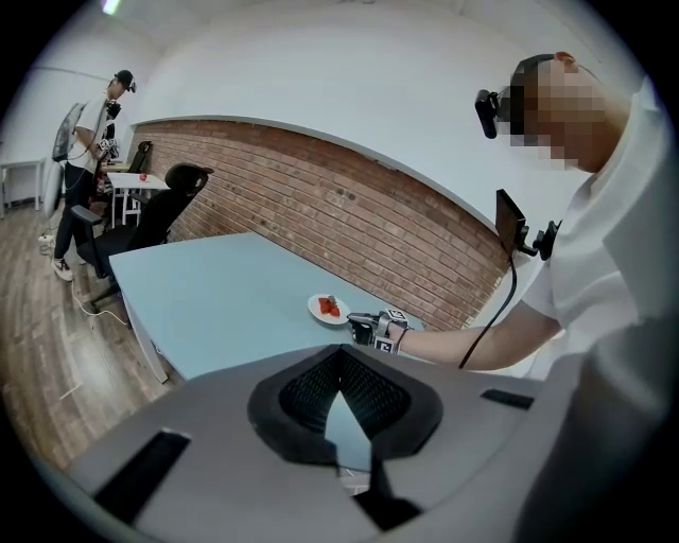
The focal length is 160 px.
Query: From where the camera is, is the brick wall at 350,224 the more distant one compared to the plate at 316,313?
Result: Yep.
Query: For this image, determine the depth of point 472,320. Measure in centimeters. Roughly is fine. Don't use digits.
Result: Eighty-six centimetres.
Query: farther from camera: point 314,337 or point 274,223?
Result: Point 274,223.
Query: Point 357,228 or point 251,251: which one is nearer the camera?
Result: Point 251,251.
Query: From the camera, how far is point 345,177? Measure in centimeters. Roughly is fine. Don't use digits.
Result: Eighty centimetres.
